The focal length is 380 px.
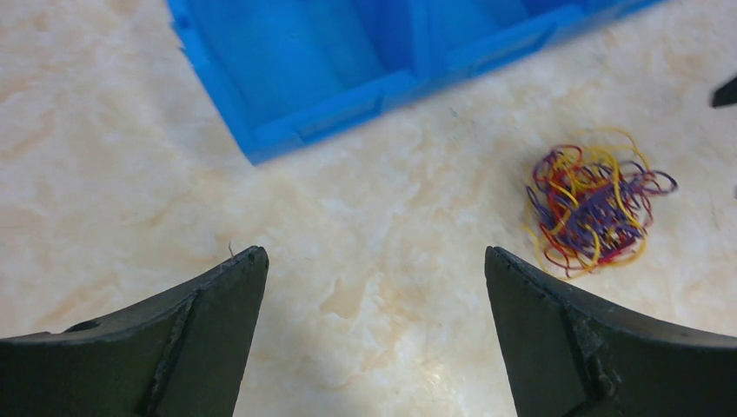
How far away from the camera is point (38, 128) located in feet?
1.055

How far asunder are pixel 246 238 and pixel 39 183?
0.596 feet

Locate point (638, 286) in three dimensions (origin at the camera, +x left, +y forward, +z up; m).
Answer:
(-0.222, 0.313, -0.065)

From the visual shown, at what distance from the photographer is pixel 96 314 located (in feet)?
0.959

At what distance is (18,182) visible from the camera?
311mm

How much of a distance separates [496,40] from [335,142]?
0.154 metres

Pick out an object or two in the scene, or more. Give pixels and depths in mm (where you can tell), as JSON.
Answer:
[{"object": "blue bin", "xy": [330, 112], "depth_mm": 276}, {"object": "cables", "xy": [592, 202]}]

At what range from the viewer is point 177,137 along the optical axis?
32.4 centimetres

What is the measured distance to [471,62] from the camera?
0.290 m

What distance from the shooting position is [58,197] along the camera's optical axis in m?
0.310

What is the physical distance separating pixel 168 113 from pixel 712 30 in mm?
522

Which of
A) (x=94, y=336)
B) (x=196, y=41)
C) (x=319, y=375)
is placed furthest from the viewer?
(x=319, y=375)

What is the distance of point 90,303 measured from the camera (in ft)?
0.964

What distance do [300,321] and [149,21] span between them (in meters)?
0.307

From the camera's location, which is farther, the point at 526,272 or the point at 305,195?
the point at 305,195

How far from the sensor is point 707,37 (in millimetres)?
362

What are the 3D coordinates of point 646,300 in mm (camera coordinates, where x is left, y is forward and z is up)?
(-227, 311, -77)

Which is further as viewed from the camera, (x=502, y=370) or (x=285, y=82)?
(x=285, y=82)
